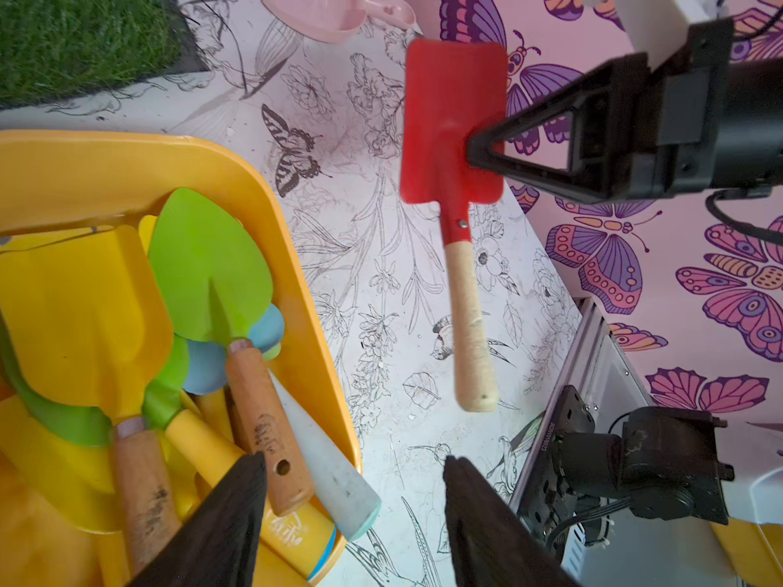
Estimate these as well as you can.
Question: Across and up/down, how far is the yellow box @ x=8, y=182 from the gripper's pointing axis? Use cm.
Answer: 17.0 centimeters to the left, 5.9 centimeters up.

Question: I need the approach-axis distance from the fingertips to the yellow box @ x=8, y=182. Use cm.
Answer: 10.3 centimeters forward.

